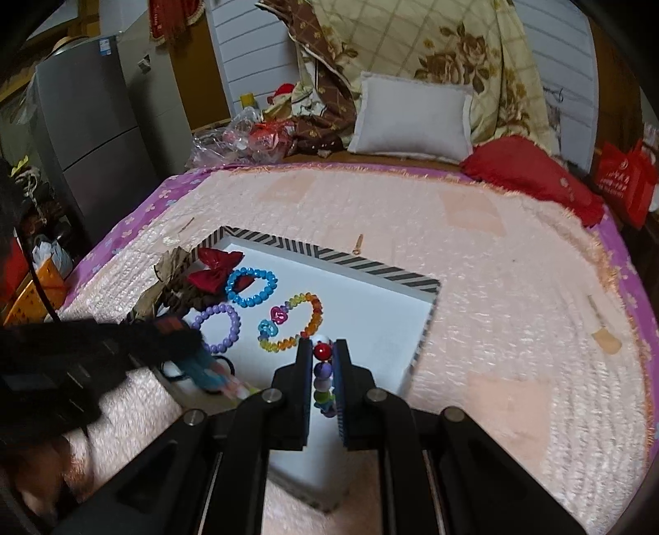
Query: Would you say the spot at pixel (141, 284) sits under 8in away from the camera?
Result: no
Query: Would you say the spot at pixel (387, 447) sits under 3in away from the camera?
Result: yes
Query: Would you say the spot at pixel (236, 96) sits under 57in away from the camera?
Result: yes
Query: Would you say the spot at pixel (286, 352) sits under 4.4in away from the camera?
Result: no
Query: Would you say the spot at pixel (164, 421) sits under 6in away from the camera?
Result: no
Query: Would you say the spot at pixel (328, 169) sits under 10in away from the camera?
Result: no
